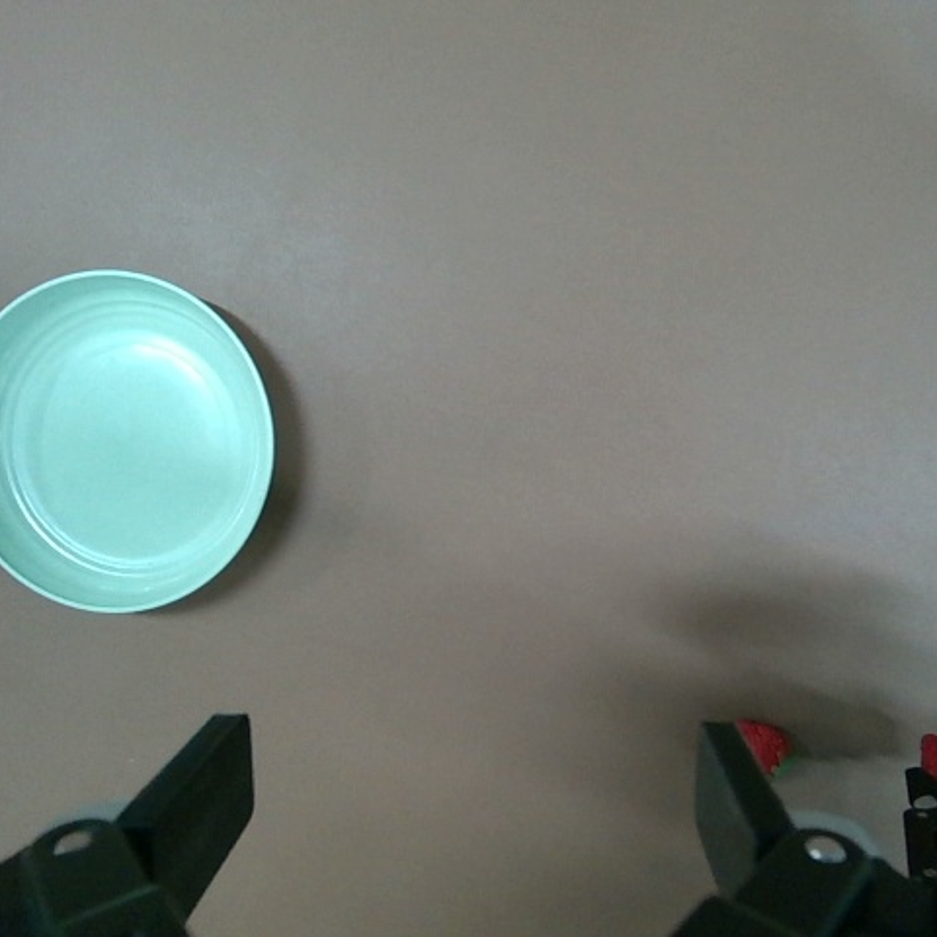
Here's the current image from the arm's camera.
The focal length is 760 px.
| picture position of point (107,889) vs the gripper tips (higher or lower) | lower |
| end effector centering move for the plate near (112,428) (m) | left by 0.238, then up by 0.066 |
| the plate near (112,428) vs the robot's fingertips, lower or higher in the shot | higher |
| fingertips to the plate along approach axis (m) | 0.295 |
